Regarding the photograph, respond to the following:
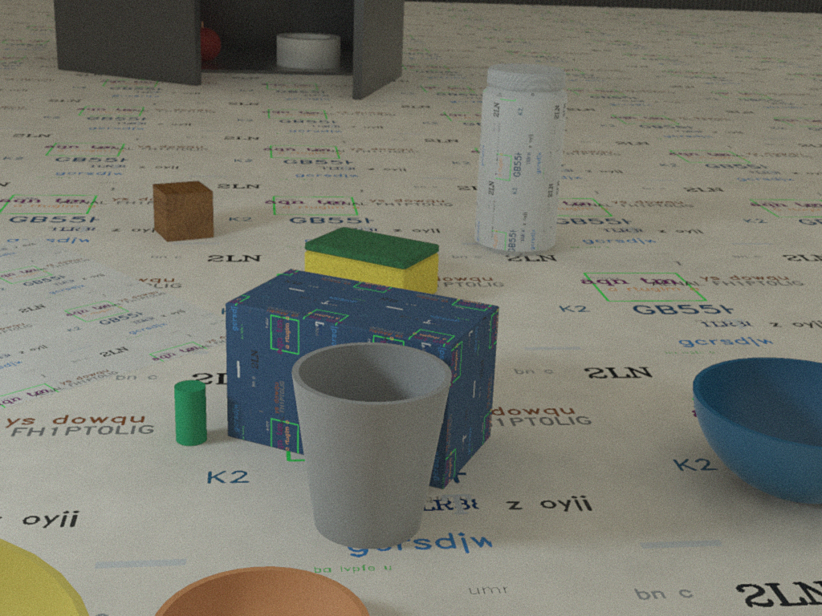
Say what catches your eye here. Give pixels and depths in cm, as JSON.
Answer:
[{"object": "cup", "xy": [369, 439], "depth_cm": 48.9}, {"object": "jar", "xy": [520, 159], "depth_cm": 92.7}]

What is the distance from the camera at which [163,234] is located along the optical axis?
96.8 cm

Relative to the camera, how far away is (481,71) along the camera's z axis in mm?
2026

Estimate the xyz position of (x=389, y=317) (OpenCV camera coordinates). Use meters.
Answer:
(-0.011, 0.005, 0.580)

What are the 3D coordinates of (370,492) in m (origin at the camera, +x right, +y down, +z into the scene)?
(-0.018, 0.082, 0.502)

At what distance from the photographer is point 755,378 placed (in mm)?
634

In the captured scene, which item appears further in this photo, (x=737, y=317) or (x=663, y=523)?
(x=737, y=317)

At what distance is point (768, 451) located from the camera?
0.540 m

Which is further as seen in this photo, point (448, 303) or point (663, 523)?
point (448, 303)

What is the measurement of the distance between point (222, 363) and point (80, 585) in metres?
0.249

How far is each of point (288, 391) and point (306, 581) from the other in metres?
0.147

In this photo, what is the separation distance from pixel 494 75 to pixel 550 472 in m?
0.428

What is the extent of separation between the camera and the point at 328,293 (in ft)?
2.005

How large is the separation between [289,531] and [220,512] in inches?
1.47

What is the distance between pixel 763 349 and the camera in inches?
30.54

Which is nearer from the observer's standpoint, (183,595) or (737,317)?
(183,595)

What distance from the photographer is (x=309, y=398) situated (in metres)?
0.493

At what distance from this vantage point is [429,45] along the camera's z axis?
2.377m
